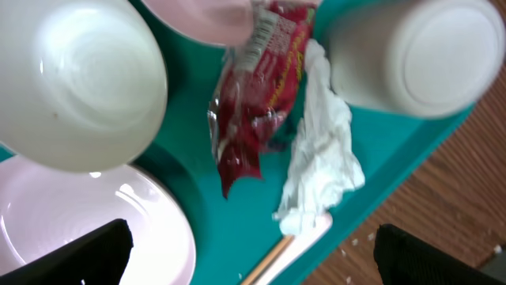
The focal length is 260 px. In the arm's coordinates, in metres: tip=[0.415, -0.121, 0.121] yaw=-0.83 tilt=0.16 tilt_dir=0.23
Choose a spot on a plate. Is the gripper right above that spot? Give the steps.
Plate: at (58, 204)
Where the gripper would land: (243, 157)
Offset right in the image ≈ -0.159 m
Offset up in the image ≈ -0.062 m
Image right, in the arm's axes = (cos(yaw), sin(yaw)) = (cos(-0.83), sin(-0.83)) = (0.675, -0.738)
Image up, in the arm's axes = (-sin(yaw), cos(yaw)) = (0.738, 0.675)
Move = offset right · image right + offset up · image up = -0.159 · (0.675, -0.738) + (-0.062) · (0.738, 0.675) = (-0.153, 0.075) m
Goal = tip + move = (0.415, -0.121) + (-0.153, 0.075) = (0.262, -0.046) m
Length of the move = √((-0.153)² + 0.075²) = 0.170 m
Lined up (within 0.02 m)? 0.170 ≥ 0.02, so no
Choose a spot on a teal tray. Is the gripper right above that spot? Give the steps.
Teal tray: at (236, 229)
Where the gripper would land: (243, 157)
Offset right in the image ≈ -0.005 m
Offset up in the image ≈ -0.092 m
Image right, in the arm's axes = (cos(yaw), sin(yaw)) = (cos(-0.83), sin(-0.83)) = (0.675, -0.738)
Image up, in the arm's axes = (-sin(yaw), cos(yaw)) = (0.738, 0.675)
Move = offset right · image right + offset up · image up = -0.005 · (0.675, -0.738) + (-0.092) · (0.738, 0.675) = (-0.071, -0.058) m
Goal = tip + move = (0.415, -0.121) + (-0.071, -0.058) = (0.344, -0.179) m
Length of the move = √((-0.071)² + (-0.058)²) = 0.092 m
Lined up (within 0.02 m)? 0.092 ≥ 0.02, so no
